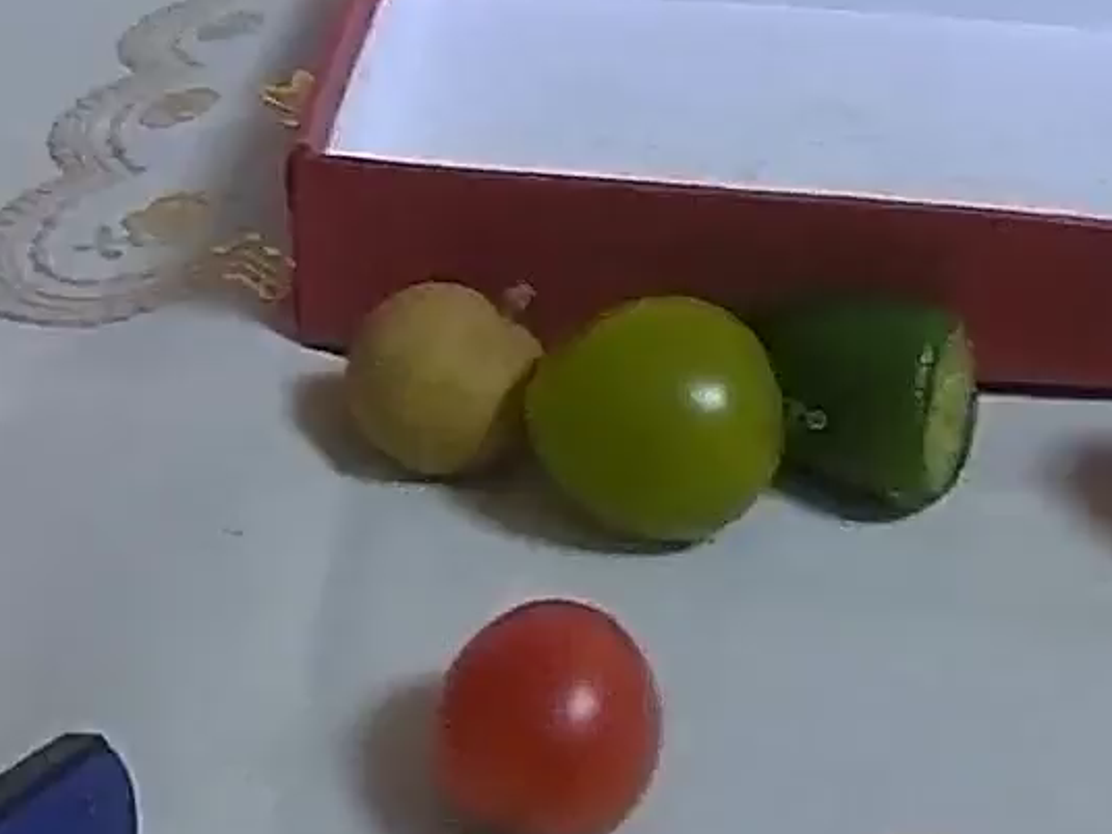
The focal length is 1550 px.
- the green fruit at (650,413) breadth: 0.03m.
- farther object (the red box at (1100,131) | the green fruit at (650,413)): The red box.
